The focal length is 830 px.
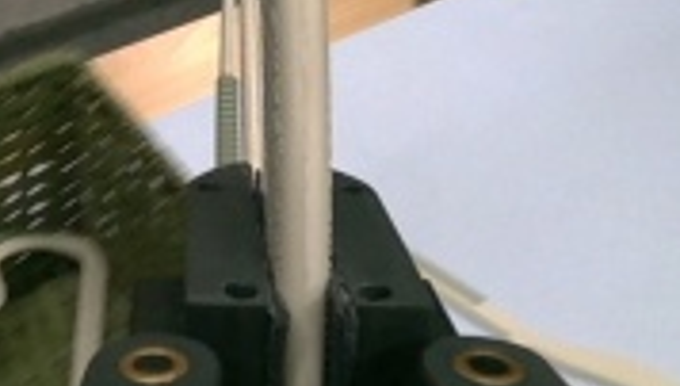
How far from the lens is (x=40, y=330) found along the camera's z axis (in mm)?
368

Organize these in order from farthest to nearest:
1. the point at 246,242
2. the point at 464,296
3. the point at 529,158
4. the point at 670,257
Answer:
the point at 529,158
the point at 670,257
the point at 464,296
the point at 246,242

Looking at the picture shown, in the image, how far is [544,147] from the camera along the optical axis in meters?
0.53

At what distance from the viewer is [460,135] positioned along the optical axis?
52.8cm

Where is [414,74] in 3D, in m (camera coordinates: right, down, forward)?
(0.046, -0.078, 0.565)

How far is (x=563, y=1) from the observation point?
660mm

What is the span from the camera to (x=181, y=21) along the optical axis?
1620mm

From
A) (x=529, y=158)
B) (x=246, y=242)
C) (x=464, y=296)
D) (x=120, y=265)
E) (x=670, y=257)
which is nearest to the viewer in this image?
(x=246, y=242)

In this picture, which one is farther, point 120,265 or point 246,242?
point 120,265

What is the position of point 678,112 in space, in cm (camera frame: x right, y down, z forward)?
(21.2, -5.2, 57.8)

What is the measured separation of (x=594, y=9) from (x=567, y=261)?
0.27 m

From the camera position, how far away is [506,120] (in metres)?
0.55

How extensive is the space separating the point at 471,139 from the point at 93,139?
0.853 feet

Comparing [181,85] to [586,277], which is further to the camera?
[181,85]

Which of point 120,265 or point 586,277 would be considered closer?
point 120,265

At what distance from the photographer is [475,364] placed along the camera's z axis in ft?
0.25

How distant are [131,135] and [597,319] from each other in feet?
0.85

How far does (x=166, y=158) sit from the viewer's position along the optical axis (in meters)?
0.30

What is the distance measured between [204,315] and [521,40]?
0.56 metres

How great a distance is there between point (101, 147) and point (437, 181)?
221mm

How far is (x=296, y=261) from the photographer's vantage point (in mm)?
84

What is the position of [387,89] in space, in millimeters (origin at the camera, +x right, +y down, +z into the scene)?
(28, -67, 550)

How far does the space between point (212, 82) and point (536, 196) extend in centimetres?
21.3
